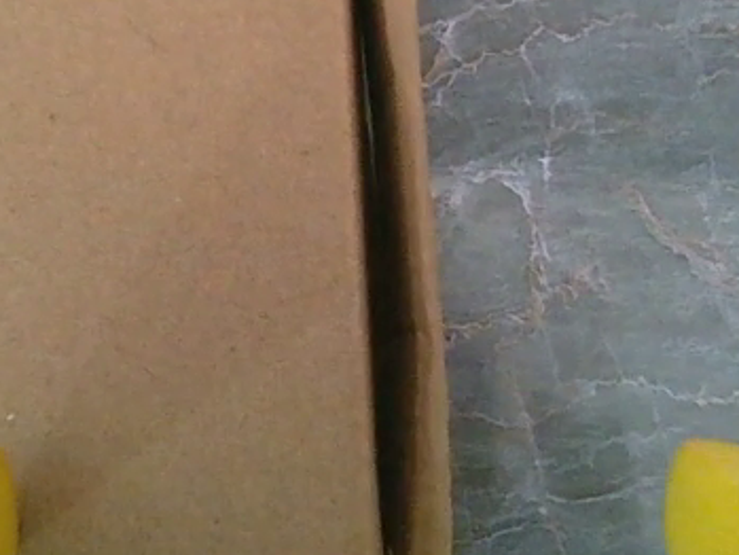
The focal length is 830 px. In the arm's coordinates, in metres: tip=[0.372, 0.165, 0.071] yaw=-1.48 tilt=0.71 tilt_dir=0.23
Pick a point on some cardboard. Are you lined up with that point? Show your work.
Cardboard: at (37, 121)
Spot straight below the gripper: (340, 477)
Gap right in the image ~ -0.042 m
Gap up in the image ~ 0.045 m
Image right, in the arm's axes = (cos(yaw), sin(yaw)) = (cos(-1.48), sin(-1.48)) = (0.091, -0.996)
Image up, in the arm's axes = (-sin(yaw), cos(yaw)) = (0.996, 0.091)
Move = gap right * image right + gap up * image up = -0.042 * (0.091, -0.996) + 0.045 * (0.996, 0.091) = (0.041, 0.046) m
Target = tip + move = (0.372, 0.165) + (0.041, 0.046) = (0.413, 0.211) m
Distance to move = sqrt(0.041**2 + 0.046**2) = 0.062 m
Lined up (within 0.02 m)? 0.062 >= 0.02, so no
